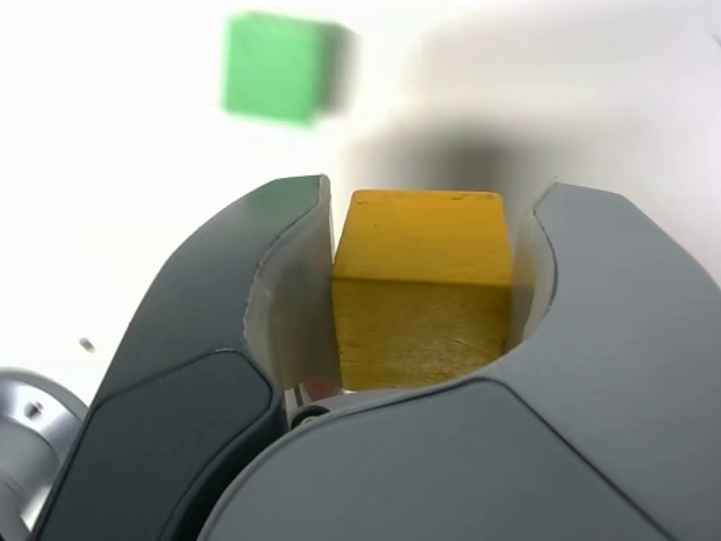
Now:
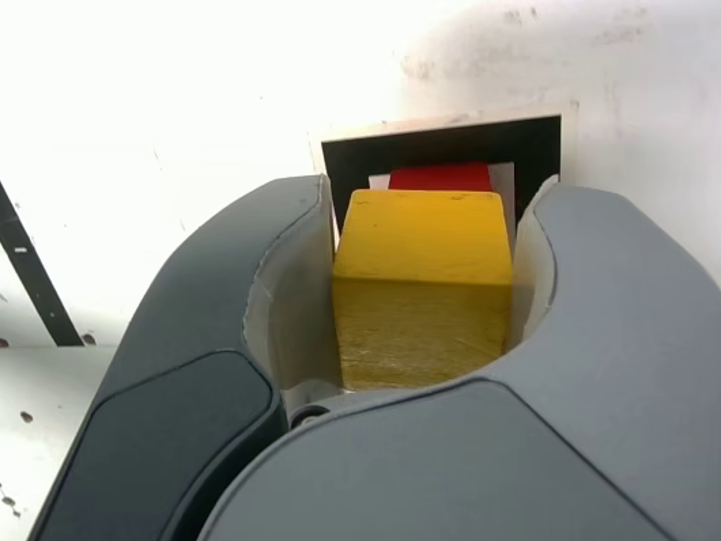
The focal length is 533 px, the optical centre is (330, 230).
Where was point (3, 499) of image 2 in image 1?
out of view
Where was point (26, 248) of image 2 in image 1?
hidden
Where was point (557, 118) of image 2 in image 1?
hidden
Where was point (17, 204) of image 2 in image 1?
hidden
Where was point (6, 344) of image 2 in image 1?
hidden
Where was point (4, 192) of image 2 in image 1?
hidden
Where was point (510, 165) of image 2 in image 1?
hidden
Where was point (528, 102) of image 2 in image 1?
hidden
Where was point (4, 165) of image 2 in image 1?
hidden
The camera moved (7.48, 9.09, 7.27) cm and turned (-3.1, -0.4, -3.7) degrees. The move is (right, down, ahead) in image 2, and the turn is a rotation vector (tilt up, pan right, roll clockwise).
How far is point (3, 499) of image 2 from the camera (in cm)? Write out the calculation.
In image 1: out of view, so can't triangulate
Depth by eye ≈ 42.1 cm
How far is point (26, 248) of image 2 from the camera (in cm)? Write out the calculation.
In image 1: hidden, so can't triangulate
Depth by eye ≈ 28.8 cm
